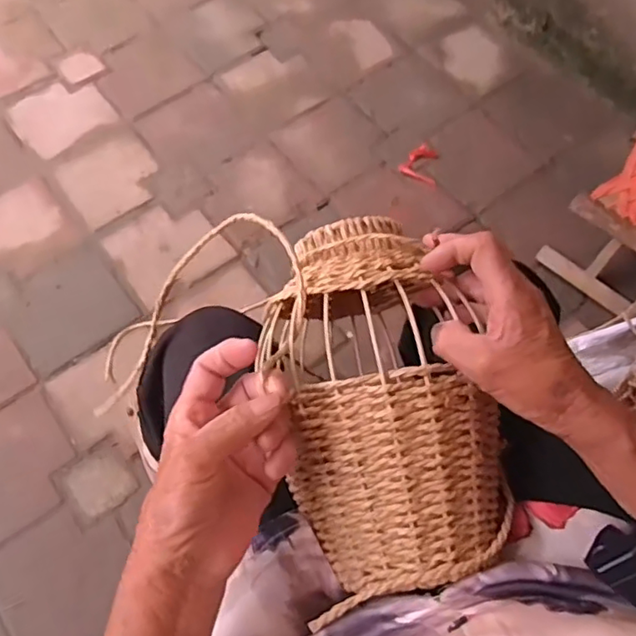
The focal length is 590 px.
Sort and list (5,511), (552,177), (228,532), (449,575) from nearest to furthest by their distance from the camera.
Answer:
(228,532), (449,575), (5,511), (552,177)

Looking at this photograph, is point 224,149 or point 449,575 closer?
point 449,575

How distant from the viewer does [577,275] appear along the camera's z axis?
107.2 centimetres

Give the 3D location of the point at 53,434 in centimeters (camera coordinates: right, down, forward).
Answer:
(-41.5, 18.5, 90.9)

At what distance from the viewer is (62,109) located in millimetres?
1257

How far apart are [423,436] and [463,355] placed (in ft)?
0.179

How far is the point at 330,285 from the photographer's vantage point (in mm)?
388

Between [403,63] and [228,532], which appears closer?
[228,532]

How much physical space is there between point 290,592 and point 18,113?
1.227 metres

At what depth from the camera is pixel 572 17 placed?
1.276 metres

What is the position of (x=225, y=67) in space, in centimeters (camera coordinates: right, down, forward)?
(-20.4, -54.9, 132.8)

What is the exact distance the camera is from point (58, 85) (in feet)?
4.232

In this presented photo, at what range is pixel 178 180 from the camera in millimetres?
1174

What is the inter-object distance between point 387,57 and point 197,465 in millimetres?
1233

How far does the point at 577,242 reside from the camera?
111.6 centimetres

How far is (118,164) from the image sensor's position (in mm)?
1191

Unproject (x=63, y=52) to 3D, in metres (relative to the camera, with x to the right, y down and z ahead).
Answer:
(-0.561, -0.581, 1.330)

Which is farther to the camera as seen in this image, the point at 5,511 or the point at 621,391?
the point at 621,391

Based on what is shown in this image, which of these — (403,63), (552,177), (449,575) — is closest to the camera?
(449,575)

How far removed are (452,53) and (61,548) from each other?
4.157 feet

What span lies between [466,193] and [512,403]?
92.6 centimetres

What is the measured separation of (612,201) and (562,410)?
0.755 m

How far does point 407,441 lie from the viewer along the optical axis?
35.4cm
